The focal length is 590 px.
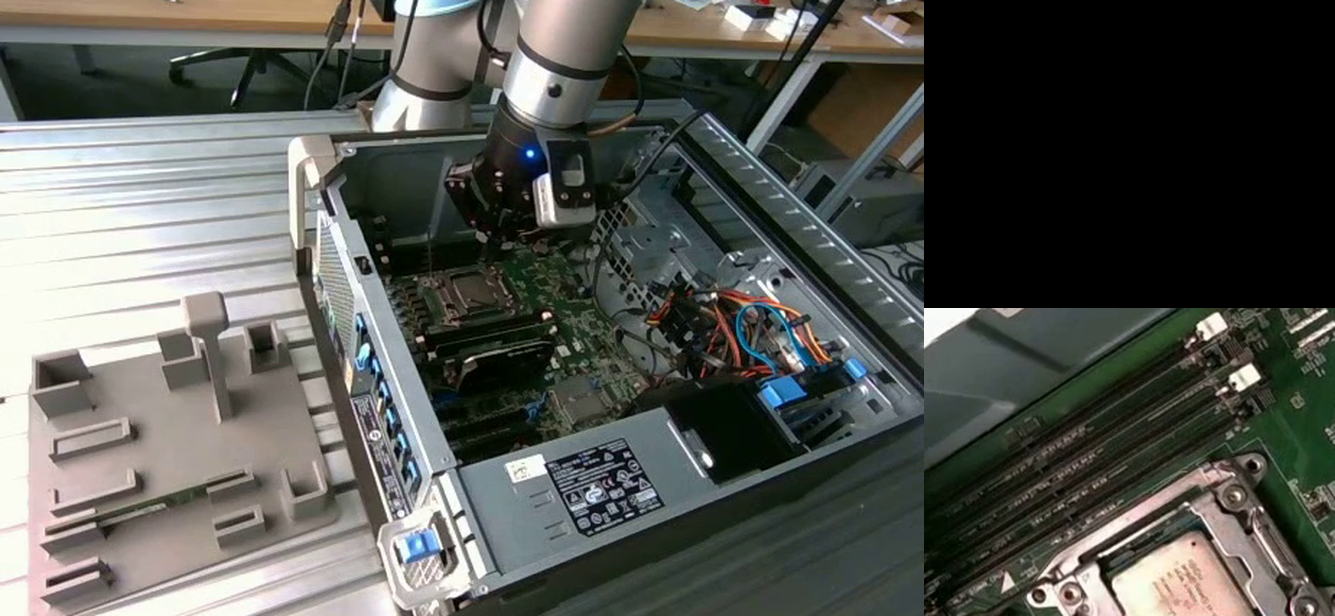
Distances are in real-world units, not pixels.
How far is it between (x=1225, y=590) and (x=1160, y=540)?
2.8 centimetres

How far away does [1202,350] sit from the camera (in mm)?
213

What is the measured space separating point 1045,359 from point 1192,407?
0.063 m

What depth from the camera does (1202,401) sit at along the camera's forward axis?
0.702 ft

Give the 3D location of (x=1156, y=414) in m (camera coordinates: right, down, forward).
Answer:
(0.010, -0.017, 0.217)

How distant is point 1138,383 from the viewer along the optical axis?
0.708ft

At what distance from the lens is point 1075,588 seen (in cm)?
21.8

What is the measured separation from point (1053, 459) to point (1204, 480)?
0.056 metres

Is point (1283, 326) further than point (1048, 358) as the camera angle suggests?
Yes

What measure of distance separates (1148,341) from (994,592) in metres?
0.112

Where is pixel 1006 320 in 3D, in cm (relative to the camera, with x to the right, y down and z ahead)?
(-2.6, -2.9, 12.1)

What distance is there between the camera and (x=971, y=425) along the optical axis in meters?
0.219

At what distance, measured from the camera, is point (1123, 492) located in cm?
21.8

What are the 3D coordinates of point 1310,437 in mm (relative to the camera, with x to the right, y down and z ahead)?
(64, -9, 216)

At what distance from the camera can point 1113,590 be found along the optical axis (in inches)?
8.58

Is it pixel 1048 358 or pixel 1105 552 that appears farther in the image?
pixel 1105 552

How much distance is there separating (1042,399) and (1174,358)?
0.051 metres

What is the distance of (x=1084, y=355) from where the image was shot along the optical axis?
0.207 m

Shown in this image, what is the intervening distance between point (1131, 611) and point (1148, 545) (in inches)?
0.95

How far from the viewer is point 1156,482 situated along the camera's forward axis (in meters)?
0.220

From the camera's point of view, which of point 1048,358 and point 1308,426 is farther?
point 1308,426
